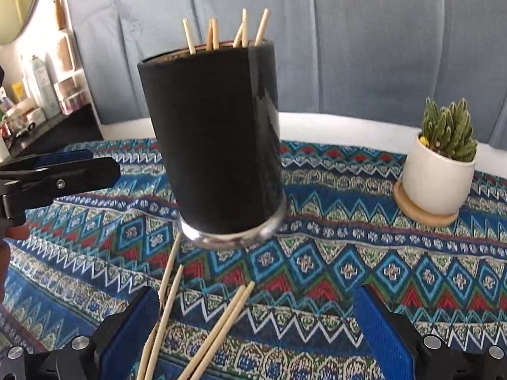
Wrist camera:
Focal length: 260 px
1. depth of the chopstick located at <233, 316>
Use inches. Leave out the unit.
7.1
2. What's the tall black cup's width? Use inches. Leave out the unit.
3.7
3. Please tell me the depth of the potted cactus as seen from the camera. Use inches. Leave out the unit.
7.6
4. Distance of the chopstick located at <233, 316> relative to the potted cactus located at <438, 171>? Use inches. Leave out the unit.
8.6
